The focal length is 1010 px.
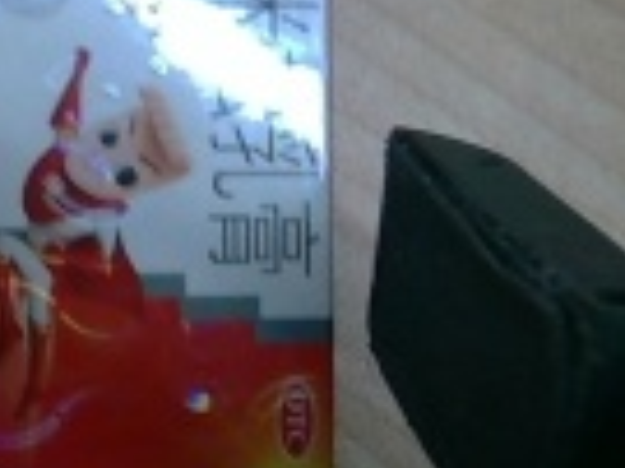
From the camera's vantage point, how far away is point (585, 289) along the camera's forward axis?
7.7 cm

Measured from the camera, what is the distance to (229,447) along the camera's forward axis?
4.06 inches

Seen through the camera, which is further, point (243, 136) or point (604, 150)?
point (604, 150)

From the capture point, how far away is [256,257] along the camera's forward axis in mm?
93

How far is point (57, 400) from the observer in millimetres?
109

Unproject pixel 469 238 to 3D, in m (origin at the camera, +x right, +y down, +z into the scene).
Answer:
(0.012, 0.000, 0.087)

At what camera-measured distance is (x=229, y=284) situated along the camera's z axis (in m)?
0.093

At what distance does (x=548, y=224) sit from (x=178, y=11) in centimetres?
3.6

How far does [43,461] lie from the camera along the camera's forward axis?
0.109 metres

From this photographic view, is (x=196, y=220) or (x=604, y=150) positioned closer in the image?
(x=196, y=220)

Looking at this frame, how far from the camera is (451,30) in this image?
0.137m

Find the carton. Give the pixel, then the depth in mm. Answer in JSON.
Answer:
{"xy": [145, 48], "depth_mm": 89}

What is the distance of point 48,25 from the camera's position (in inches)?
3.43

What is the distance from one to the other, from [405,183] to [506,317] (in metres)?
0.018

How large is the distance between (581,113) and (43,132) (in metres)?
0.080

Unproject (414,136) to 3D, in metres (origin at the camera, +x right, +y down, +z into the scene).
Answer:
(0.009, -0.009, 0.099)
